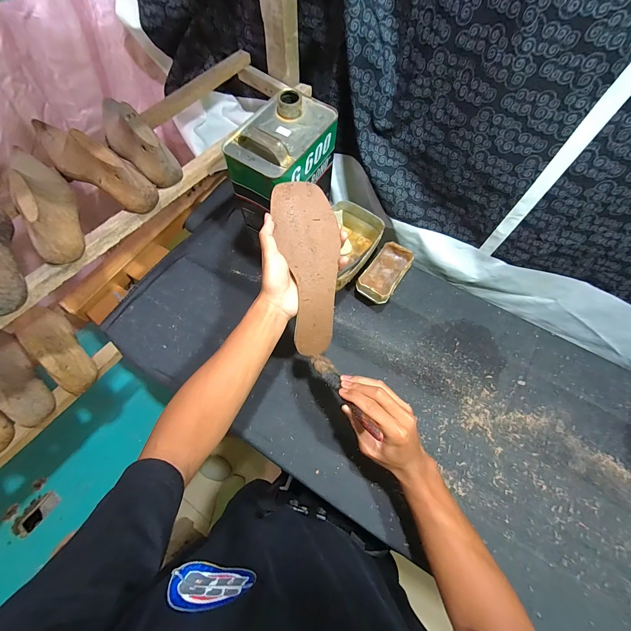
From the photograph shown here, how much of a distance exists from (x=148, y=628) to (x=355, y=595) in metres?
0.170

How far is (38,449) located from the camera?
0.680 metres

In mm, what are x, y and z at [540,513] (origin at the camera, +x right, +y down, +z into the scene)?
(335, 296, 433)

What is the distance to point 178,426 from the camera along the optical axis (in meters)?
0.331

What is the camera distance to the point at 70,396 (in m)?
0.515

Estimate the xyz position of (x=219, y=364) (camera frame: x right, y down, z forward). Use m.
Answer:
(-0.119, 0.061, 0.360)

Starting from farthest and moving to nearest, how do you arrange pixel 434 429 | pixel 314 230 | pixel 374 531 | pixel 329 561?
pixel 434 429 > pixel 374 531 > pixel 314 230 > pixel 329 561

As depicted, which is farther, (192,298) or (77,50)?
(77,50)

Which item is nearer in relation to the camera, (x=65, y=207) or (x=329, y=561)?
(x=329, y=561)

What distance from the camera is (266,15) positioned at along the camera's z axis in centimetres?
53.2

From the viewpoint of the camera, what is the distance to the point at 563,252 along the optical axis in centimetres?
61.2

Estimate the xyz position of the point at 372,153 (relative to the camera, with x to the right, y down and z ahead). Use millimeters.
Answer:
(126, -360, 643)

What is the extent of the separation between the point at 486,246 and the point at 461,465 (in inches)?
19.02

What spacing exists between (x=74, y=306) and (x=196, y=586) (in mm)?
531

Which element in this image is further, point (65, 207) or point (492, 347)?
point (492, 347)

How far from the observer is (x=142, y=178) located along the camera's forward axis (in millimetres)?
413

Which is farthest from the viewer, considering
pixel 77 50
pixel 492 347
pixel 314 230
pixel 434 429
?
pixel 77 50

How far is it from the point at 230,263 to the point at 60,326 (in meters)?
0.334

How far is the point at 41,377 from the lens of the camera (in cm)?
50.7

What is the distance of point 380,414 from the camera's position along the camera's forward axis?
338 mm

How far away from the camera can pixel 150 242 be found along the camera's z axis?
2.037ft

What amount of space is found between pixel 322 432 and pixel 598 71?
64.3 cm

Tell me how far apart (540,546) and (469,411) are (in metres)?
0.195
